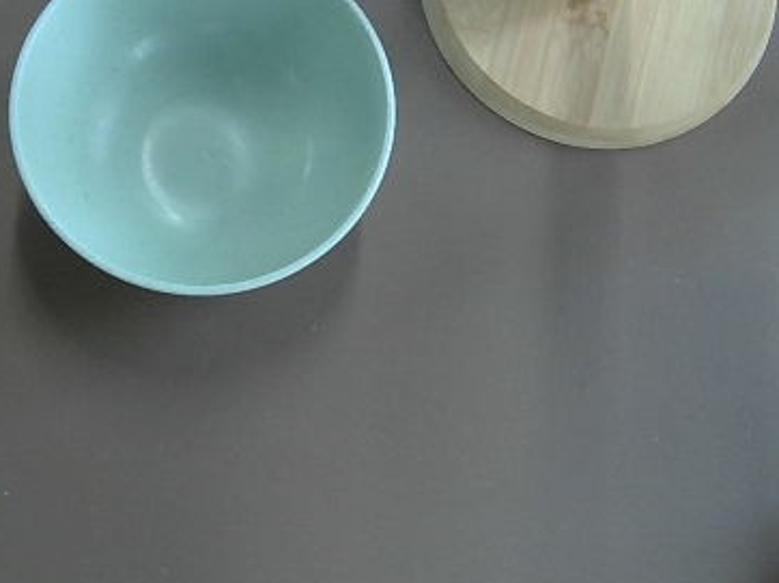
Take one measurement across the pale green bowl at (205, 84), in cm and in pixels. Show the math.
Real size ~ 13.3 cm
Edges: (11, 112), (394, 112)
Size in the image = 394 - 11 = 383 px
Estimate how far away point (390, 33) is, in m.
0.42
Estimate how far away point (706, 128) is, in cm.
41.3
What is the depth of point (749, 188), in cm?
40.8
